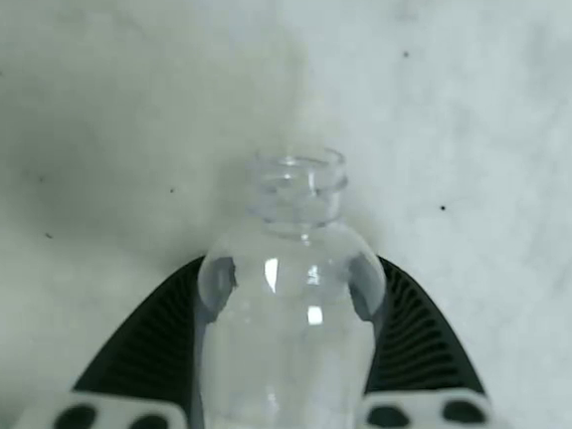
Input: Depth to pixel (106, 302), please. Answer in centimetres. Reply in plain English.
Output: Pixel (106, 302) has a depth from the camera of 13.8 centimetres.
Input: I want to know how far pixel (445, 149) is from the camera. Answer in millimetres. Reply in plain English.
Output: Along the camera's viewing axis, pixel (445, 149) is 112 millimetres out.
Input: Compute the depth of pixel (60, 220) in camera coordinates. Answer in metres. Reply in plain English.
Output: The distance between the lens and pixel (60, 220) is 0.127 metres.
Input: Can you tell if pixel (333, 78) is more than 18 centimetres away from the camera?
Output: No
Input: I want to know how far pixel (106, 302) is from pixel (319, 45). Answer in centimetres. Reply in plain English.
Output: Taking depth into account, pixel (106, 302) and pixel (319, 45) are 9.6 centimetres apart.
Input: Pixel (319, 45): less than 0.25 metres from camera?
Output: Yes
